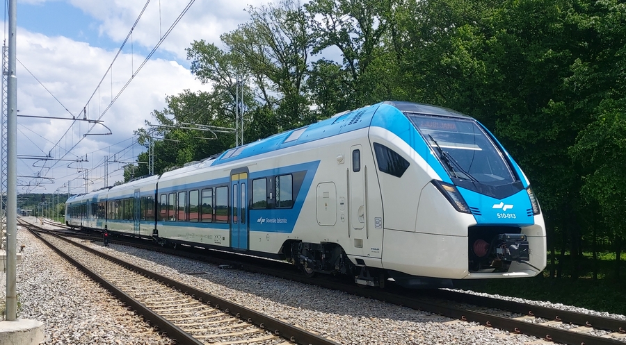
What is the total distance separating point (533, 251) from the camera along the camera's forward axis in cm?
844

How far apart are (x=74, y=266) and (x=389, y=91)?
17.3 meters

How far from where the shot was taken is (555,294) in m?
22.4

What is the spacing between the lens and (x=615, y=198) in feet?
51.1

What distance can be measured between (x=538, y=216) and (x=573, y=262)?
59.8 ft

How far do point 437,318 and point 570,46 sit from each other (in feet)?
49.0

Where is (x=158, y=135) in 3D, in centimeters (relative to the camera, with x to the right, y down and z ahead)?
(-1374, -335, 4759)

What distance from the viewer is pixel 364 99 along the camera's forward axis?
30828mm

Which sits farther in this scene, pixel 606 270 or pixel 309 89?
pixel 309 89

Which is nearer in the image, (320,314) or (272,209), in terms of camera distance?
(320,314)

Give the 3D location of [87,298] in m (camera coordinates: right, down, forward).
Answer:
(-4.35, 2.43, 10.31)

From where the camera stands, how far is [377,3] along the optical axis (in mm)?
33250

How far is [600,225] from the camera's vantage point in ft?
75.7

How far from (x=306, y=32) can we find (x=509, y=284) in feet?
73.6

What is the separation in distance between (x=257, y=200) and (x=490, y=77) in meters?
10.8

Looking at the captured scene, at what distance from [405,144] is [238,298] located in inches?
167

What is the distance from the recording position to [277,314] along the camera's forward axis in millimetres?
8188

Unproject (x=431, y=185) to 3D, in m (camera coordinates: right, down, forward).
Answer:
(1.78, 0.20, 7.99)

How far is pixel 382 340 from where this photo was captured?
6426mm

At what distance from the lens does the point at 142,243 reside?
27547 millimetres

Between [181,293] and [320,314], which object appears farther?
[181,293]

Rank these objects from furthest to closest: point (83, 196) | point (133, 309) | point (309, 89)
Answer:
point (83, 196), point (309, 89), point (133, 309)

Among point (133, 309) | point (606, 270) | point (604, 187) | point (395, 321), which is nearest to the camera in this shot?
point (395, 321)
